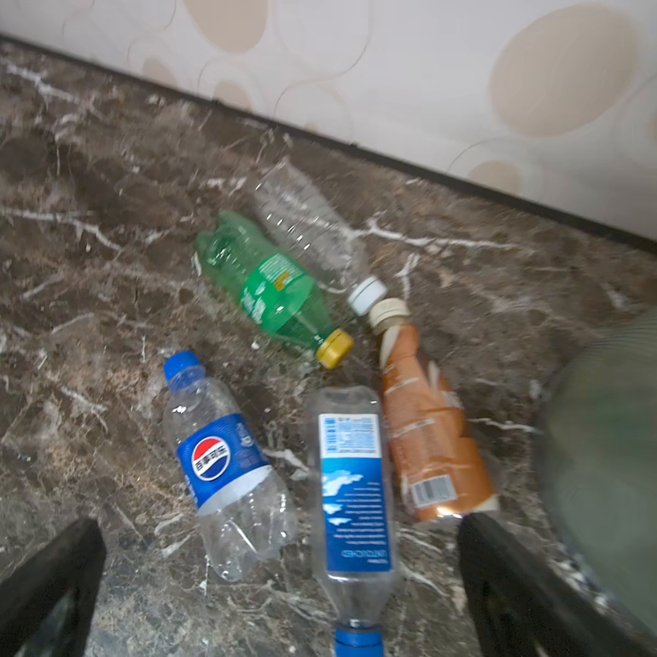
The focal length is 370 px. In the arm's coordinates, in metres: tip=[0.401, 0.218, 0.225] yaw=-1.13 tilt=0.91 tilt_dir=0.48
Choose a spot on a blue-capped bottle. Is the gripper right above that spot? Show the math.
Blue-capped bottle: pixel (246, 507)
Spot straight below the gripper: (288, 521)
Error right in the picture ≈ -0.027 m
Error up in the picture ≈ 0.007 m
Picture right, in the arm's axes = (cos(yaw), sin(yaw)) = (cos(-1.13), sin(-1.13)) = (0.427, -0.904)
Picture up, in the arm's axes = (-sin(yaw), cos(yaw)) = (0.904, 0.427)
Move = error right × picture right + error up × picture up = -0.027 × (0.427, -0.904) + 0.007 × (0.904, 0.427) = (-0.005, 0.027) m
Goal = tip + move = (0.401, 0.218) + (-0.005, 0.027) = (0.396, 0.245) m
Distance to move = √((-0.005)² + 0.027²) = 0.027 m
Lined up (within 0.02 m)? 0.027 ≥ 0.02, so no
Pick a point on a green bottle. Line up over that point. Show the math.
Green bottle: pixel (268, 283)
Spot straight below the gripper: (288, 521)
Error right in the picture ≈ -0.013 m
Error up in the picture ≈ 0.159 m
Picture right, in the arm's axes = (cos(yaw), sin(yaw)) = (cos(-1.13), sin(-1.13)) = (0.427, -0.904)
Picture up, in the arm's axes = (-sin(yaw), cos(yaw)) = (0.904, 0.427)
Move = error right × picture right + error up × picture up = -0.013 × (0.427, -0.904) + 0.159 × (0.904, 0.427) = (0.138, 0.080) m
Goal = tip + move = (0.401, 0.218) + (0.138, 0.080) = (0.539, 0.298) m
Distance to move = √(0.138² + 0.080²) = 0.160 m
Lined up before moving (within 0.02 m)? 0.160 ≥ 0.02, so no
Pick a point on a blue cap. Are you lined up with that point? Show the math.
Blue cap: pixel (184, 361)
Spot straight below the gripper: (288, 521)
Error right in the picture ≈ -0.083 m
Error up in the picture ≈ 0.109 m
Picture right, in the arm's axes = (cos(yaw), sin(yaw)) = (cos(-1.13), sin(-1.13)) = (0.427, -0.904)
Picture up, in the arm's axes = (-sin(yaw), cos(yaw)) = (0.904, 0.427)
Move = error right × picture right + error up × picture up = -0.083 × (0.427, -0.904) + 0.109 × (0.904, 0.427) = (0.063, 0.122) m
Goal = tip + move = (0.401, 0.218) + (0.063, 0.122) = (0.464, 0.340) m
Distance to move = √(0.063² + 0.122²) = 0.137 m
Lined up (within 0.02 m)? 0.137 ≥ 0.02, so no
